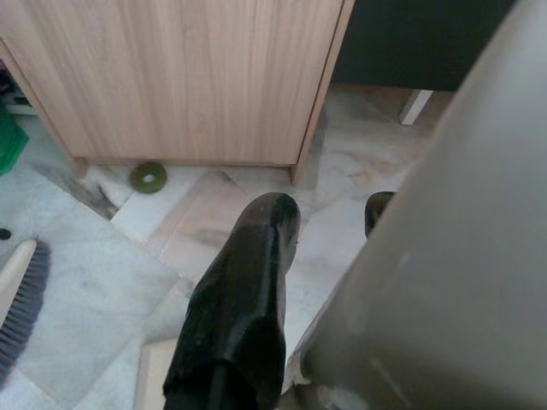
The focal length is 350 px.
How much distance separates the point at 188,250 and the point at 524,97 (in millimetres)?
777

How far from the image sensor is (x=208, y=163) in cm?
89.4

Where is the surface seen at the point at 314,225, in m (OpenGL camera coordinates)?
(0.103, -0.056, -0.867)

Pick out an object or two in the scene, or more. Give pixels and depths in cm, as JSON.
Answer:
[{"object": "grey handle", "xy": [426, 257], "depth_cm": 7.4}]

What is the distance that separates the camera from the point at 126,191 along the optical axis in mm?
854

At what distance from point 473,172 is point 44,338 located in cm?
81.2

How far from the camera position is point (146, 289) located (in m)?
0.74

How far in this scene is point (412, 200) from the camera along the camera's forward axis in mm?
81

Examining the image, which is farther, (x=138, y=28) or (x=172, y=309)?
(x=172, y=309)

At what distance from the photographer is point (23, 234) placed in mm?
766

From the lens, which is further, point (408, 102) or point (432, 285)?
point (408, 102)

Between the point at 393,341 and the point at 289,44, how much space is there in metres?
0.58

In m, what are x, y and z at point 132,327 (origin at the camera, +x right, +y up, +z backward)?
(-0.286, -0.252, -0.694)

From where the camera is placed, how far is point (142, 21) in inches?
20.90

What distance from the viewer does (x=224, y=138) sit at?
30.15 inches

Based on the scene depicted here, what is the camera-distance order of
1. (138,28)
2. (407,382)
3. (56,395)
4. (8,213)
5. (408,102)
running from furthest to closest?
(408,102), (8,213), (56,395), (138,28), (407,382)

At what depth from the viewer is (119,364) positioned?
2.158 ft
